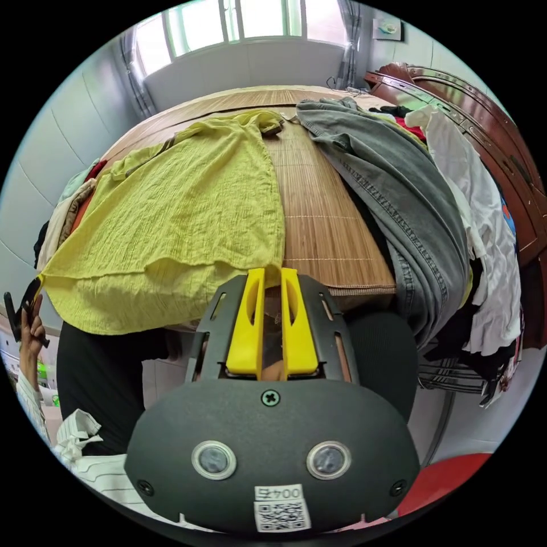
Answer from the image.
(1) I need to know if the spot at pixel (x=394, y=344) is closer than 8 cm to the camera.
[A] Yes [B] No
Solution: B
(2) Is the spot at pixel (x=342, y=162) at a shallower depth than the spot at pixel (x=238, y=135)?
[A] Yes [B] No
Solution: A
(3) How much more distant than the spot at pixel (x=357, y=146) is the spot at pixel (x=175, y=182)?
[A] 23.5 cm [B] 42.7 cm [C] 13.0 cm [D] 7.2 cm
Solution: D
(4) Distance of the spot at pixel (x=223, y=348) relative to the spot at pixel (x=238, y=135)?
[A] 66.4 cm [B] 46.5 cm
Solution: B
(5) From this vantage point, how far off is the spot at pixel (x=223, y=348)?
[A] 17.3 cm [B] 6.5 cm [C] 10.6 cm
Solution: B
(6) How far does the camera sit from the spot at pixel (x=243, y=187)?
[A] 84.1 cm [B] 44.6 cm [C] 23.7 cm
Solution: C
